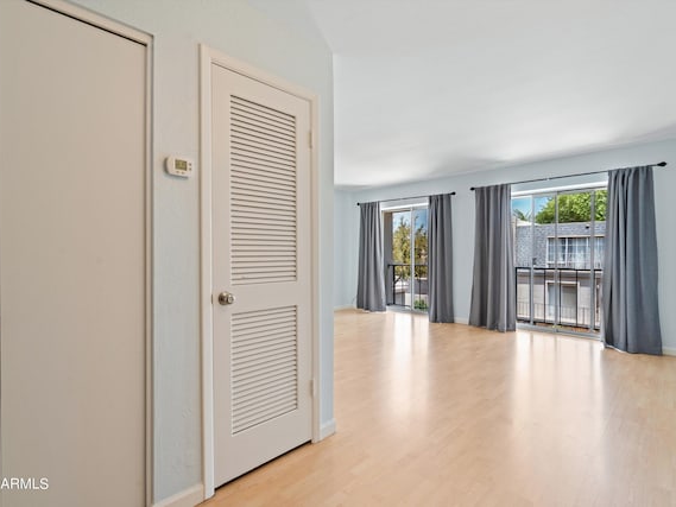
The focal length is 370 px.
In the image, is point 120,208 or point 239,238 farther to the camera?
point 239,238

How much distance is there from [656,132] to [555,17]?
112 inches

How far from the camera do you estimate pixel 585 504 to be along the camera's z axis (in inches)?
66.5

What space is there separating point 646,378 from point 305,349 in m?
3.30

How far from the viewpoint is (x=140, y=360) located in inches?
62.0

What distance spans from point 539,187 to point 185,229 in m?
5.05

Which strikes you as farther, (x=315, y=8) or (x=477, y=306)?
(x=477, y=306)

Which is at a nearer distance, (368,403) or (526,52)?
(526,52)

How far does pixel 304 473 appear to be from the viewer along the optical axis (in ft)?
6.39

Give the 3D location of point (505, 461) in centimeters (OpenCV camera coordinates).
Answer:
(92, 114, 204)

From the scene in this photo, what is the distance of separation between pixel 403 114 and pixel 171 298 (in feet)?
9.00

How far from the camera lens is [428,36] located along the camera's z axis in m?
2.27

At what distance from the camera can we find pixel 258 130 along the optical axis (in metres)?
1.99

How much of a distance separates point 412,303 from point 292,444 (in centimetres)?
522

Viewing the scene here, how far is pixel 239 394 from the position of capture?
189 cm

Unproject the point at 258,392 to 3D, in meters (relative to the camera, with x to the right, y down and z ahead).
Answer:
(-0.42, 0.73, 1.98)

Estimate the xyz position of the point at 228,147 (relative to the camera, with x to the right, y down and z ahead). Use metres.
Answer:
(-0.54, -0.52, 1.85)

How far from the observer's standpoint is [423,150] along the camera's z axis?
4.71m

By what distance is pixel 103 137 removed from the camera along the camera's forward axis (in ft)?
4.84

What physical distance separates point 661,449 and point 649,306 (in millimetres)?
2642

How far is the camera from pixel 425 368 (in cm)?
373

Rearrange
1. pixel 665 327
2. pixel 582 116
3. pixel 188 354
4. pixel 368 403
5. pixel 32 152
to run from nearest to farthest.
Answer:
1. pixel 32 152
2. pixel 188 354
3. pixel 368 403
4. pixel 582 116
5. pixel 665 327

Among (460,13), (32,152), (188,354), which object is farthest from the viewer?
(460,13)
